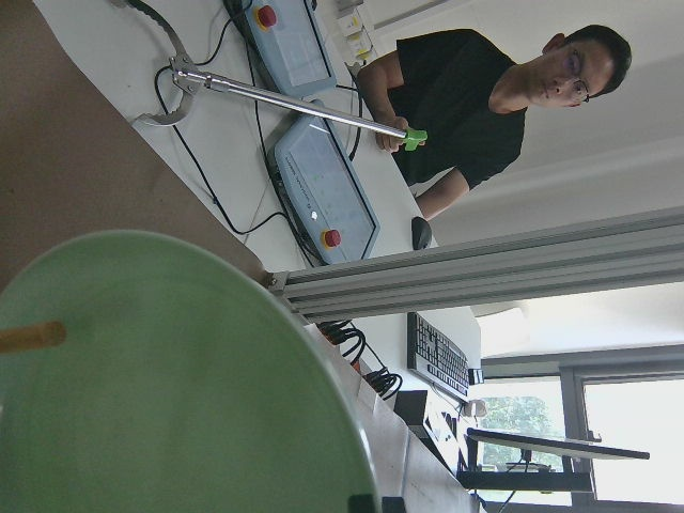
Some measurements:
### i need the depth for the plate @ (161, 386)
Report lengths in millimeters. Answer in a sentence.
The plate @ (161, 386) lies at roughly 202 millimeters from the camera.

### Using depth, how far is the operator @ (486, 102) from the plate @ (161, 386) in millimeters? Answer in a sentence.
Measured in 3D, the distance from the operator @ (486, 102) to the plate @ (161, 386) is 1425 millimeters.

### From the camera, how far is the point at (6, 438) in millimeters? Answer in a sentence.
The depth of the point at (6, 438) is 217 millimeters.

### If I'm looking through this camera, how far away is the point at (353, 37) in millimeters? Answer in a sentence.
The point at (353, 37) has a depth from the camera of 2298 millimeters.

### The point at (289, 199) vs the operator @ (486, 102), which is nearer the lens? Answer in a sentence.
Comparing how far the point at (289, 199) and the operator @ (486, 102) are from the camera, the nearer is the point at (289, 199).

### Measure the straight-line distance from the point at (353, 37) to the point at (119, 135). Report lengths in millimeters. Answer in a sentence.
The straight-line distance between the point at (353, 37) and the point at (119, 135) is 2122 millimeters.

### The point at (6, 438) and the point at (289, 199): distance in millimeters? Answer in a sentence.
The point at (6, 438) and the point at (289, 199) are 613 millimeters apart.

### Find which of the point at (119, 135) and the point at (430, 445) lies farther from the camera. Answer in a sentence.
In terms of distance to the camera, between the point at (119, 135) and the point at (430, 445) the larger belongs to the point at (430, 445).

